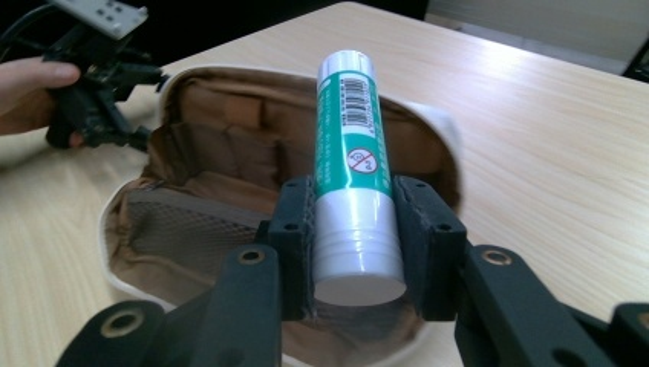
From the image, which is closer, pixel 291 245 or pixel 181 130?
pixel 291 245

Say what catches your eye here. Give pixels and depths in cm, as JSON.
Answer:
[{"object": "glue stick", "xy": [352, 161], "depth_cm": 10.3}]

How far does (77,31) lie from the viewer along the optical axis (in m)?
0.272

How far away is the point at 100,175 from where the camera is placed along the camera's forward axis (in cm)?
31.4

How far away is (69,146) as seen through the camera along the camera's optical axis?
34.2cm

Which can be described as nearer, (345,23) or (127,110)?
(127,110)

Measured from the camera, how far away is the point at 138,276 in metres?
0.215

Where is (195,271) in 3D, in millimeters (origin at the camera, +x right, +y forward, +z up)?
(-83, 213, -57)

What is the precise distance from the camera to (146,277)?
0.705 feet

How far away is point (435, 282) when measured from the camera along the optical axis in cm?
7.7

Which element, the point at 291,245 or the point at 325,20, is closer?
the point at 291,245

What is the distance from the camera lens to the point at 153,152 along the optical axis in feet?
0.828

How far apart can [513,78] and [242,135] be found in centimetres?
33.6

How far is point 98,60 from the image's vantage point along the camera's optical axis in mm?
291

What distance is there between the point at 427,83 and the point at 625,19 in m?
1.509

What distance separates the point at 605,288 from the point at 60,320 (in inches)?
13.72

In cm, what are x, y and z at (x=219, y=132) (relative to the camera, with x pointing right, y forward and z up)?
(-7.8, 24.9, 3.8)

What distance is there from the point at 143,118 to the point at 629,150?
1.607 feet
